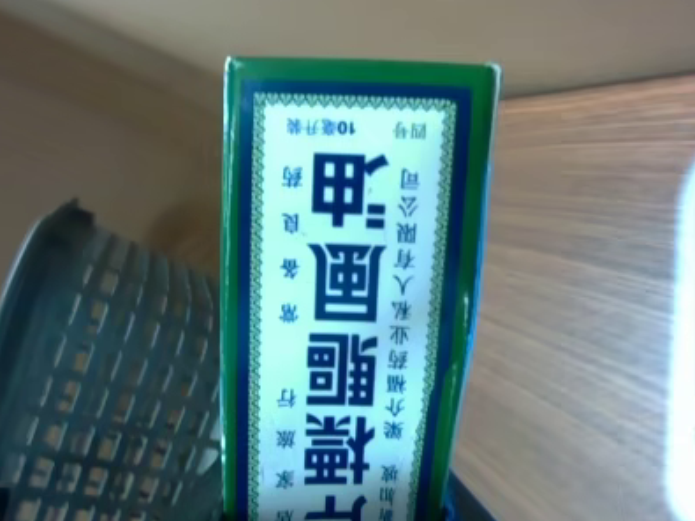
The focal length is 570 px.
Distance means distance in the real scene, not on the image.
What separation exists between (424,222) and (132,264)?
19.15 inches

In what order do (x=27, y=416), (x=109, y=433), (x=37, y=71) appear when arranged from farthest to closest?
(x=37, y=71), (x=109, y=433), (x=27, y=416)

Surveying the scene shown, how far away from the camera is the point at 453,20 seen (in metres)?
0.332

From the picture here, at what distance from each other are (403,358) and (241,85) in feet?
0.126

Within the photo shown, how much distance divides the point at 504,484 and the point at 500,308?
98 mm

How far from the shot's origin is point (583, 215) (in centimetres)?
30.1

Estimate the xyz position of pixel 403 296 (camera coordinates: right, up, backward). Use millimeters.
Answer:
(7, -5, -71)

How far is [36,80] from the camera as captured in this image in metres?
0.726

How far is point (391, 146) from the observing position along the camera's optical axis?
0.068 meters

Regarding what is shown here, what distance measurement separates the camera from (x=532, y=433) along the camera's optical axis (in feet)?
0.921

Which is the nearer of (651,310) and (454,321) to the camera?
(454,321)

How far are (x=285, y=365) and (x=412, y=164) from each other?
0.096 ft

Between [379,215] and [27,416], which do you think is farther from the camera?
[27,416]

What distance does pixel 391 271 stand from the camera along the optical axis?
0.071 meters

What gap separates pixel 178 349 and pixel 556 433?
0.326m

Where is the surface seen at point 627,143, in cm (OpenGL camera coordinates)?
(14.0, 5.9, -29.0)

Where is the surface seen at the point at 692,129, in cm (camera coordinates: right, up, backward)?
(15.4, 5.9, -25.9)

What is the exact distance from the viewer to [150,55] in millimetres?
765

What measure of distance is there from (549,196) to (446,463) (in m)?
0.282

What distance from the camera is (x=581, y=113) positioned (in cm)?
32.9

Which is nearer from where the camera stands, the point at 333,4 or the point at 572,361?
the point at 572,361

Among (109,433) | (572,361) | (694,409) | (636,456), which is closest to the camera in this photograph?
(694,409)

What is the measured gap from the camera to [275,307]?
0.071m
